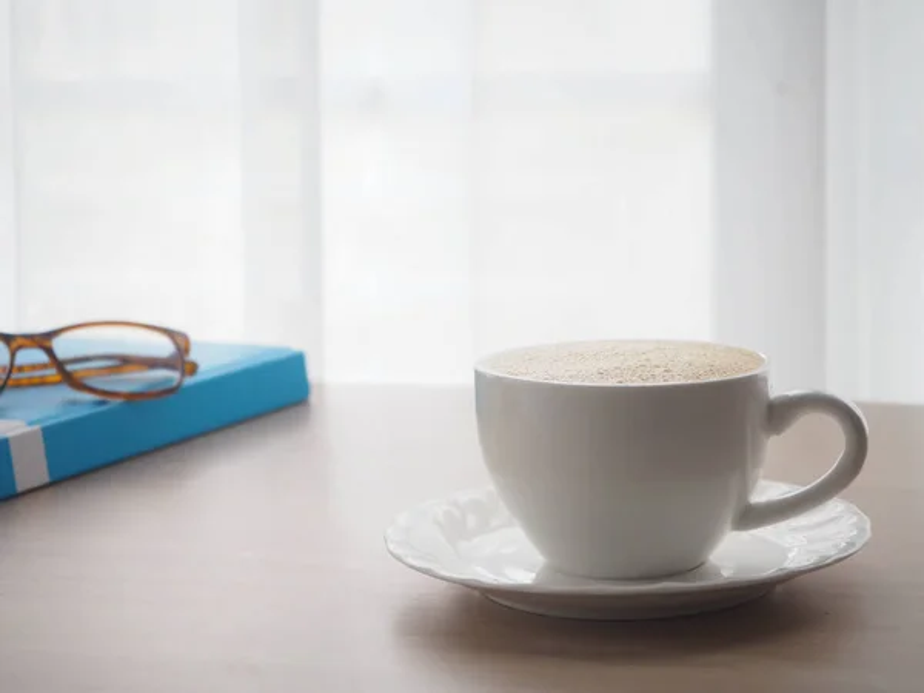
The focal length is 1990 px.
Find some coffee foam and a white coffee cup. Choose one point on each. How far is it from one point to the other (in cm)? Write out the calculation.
Coffee foam: pixel (627, 364), depth ≈ 61.7 cm
White coffee cup: pixel (644, 464), depth ≈ 58.8 cm
Offset in the image plane ≈ 2.9 cm
Depth offset = 61.7 - 58.8 = 2.9 cm
Distance = sqrt(offset in the image plane^2 + depth offset^2) = sqrt(2.9^2 + 2.9^2) = 4.1 cm
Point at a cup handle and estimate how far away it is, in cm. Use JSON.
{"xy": [833, 475], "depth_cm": 61.2}
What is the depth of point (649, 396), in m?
0.586
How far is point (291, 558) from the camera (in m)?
0.672
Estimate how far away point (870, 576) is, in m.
0.634
